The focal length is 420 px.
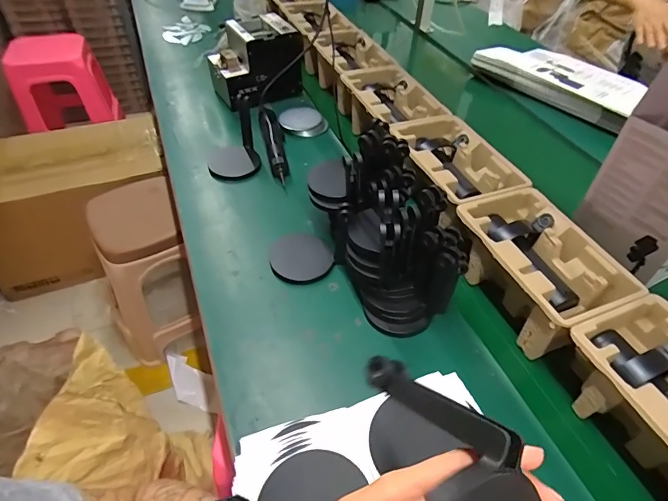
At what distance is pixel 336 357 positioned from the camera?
1.823ft

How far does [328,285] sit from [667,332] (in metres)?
0.429

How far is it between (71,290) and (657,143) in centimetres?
167.1

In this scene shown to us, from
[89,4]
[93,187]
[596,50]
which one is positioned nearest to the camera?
[93,187]

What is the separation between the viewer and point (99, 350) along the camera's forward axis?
29.41 inches

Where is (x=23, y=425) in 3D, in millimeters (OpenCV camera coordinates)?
(-550, 311, 745)

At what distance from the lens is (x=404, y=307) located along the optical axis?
56.7cm

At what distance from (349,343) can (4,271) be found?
4.423ft

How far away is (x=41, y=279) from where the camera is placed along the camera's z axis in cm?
142.9

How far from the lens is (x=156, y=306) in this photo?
1.497 meters

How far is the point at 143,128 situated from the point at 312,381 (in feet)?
4.279

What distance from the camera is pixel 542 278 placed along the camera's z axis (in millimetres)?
517

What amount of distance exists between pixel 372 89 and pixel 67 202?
1004 millimetres

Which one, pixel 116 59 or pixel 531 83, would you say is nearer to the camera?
pixel 531 83

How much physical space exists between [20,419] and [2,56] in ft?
5.544

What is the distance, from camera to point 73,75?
1.930m

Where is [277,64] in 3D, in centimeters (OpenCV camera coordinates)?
(-12.6, -41.4, 94.2)

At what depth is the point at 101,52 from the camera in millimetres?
2230

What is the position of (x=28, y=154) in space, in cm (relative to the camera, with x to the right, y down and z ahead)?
(-99.7, -31.3, 139.0)

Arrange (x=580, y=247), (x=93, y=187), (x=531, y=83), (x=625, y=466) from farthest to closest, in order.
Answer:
(x=93, y=187) > (x=531, y=83) > (x=580, y=247) > (x=625, y=466)

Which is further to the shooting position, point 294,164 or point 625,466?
point 294,164

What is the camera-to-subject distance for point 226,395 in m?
0.509

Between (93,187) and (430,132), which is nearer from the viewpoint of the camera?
(430,132)
